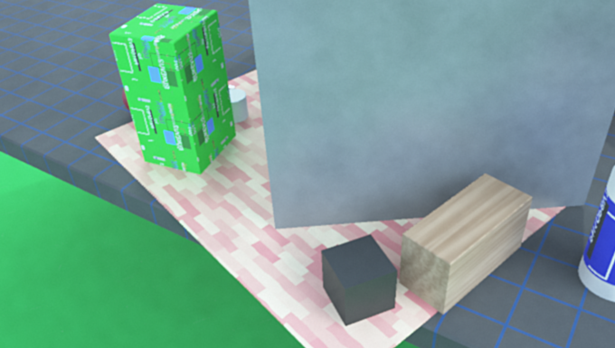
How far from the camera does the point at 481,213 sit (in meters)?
0.41

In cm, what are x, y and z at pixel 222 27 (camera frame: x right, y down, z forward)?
(-12.3, -21.3, 82.4)

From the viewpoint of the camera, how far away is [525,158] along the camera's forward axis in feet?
1.47

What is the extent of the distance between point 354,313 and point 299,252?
0.266ft

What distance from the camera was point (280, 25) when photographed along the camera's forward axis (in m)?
0.37

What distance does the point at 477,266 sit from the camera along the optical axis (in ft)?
1.32

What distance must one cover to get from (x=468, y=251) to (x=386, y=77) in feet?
0.43

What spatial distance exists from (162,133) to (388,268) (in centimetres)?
25.9

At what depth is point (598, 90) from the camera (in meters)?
0.41

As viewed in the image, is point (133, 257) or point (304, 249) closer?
point (304, 249)

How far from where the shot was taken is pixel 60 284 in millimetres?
1461

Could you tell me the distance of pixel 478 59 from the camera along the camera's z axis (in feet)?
1.29

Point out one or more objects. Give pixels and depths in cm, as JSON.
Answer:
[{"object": "box", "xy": [176, 85], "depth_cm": 48.5}, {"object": "cube", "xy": [359, 279], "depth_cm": 37.8}, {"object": "block", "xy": [463, 241], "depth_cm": 38.4}]

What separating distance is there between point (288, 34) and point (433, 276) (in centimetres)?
18.9

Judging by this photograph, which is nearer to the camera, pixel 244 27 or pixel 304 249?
pixel 304 249

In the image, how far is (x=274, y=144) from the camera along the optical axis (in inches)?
16.74

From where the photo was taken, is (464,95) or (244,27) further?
(244,27)

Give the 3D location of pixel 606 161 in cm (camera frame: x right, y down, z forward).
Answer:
(27.5, -1.2, 53.1)
